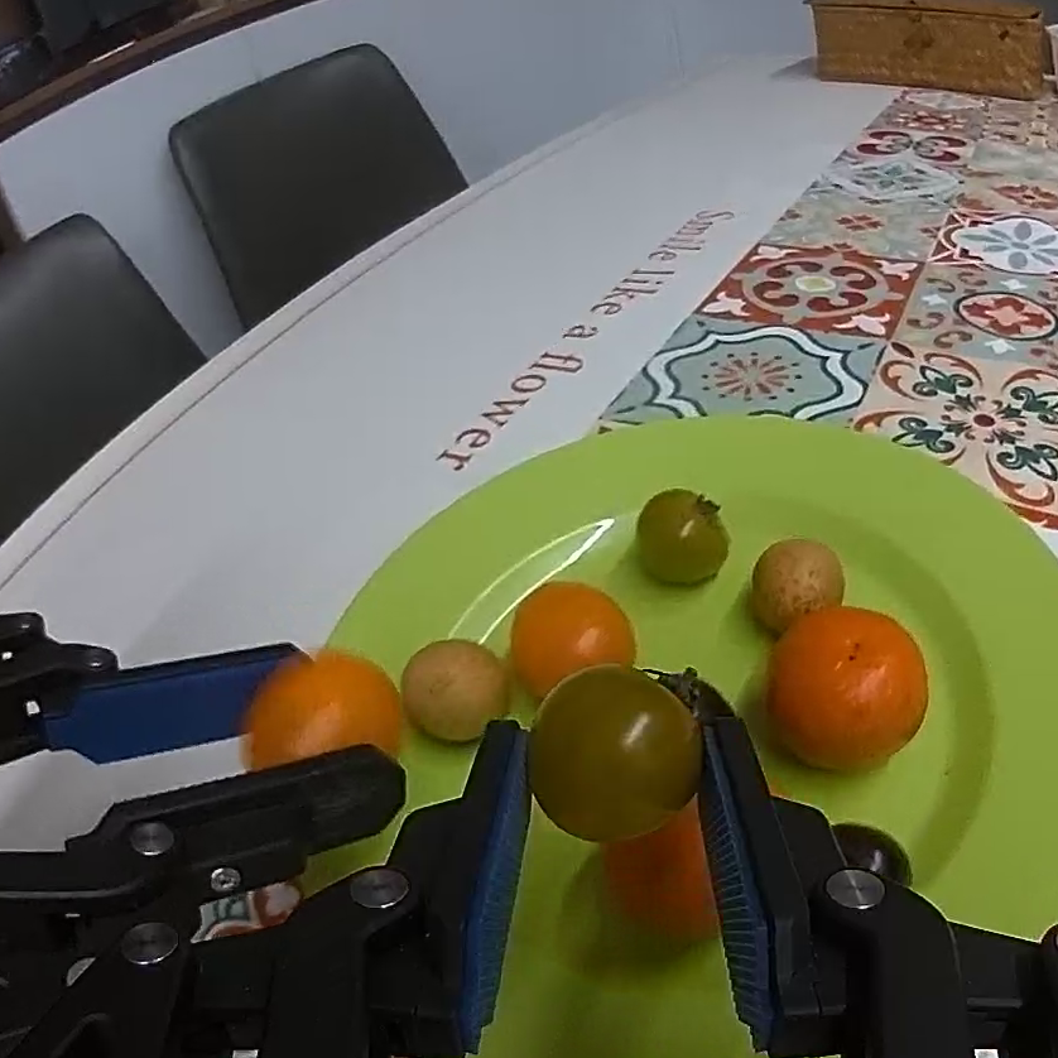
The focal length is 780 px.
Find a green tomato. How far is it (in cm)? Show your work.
Pixel: (682, 535)
Edge pixels: (683, 489), (683, 583)
Apparent size = 583 - 489 = 94 px
Real size ≈ 2.8 cm
Depth = focal length × real size / apparent size = 780 × 2.8 / 94 = 23.2 cm
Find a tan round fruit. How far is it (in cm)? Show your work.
Pixel: (451, 684)
Edge pixels: (455, 639), (455, 741)
Apparent size = 741 - 639 = 102 px
Real size ≈ 2.7 cm
Depth = focal length × real size / apparent size = 780 × 2.7 / 102 = 20.6 cm
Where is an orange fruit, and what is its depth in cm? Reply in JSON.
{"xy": [844, 696], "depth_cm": 16.6}
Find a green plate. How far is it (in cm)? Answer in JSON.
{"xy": [612, 1027], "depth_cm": 13.8}
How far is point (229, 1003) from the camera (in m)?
0.061
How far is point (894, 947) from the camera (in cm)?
6.6
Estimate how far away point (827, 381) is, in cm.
31.2
